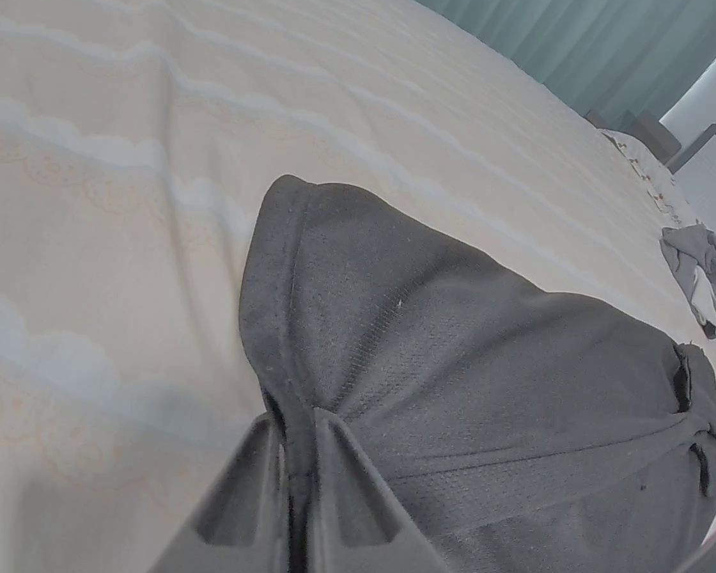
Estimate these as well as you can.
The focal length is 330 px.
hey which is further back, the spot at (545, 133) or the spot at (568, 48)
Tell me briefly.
The spot at (568, 48) is the more distant one.
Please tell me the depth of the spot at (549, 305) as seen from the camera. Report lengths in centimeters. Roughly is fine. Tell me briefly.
18 centimetres, roughly.
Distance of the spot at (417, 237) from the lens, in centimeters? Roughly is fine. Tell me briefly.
It's about 14 centimetres away.
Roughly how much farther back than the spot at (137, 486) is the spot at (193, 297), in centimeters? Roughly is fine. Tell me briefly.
Approximately 3 centimetres.
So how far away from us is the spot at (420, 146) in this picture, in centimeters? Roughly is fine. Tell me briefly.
It's roughly 22 centimetres from the lens.
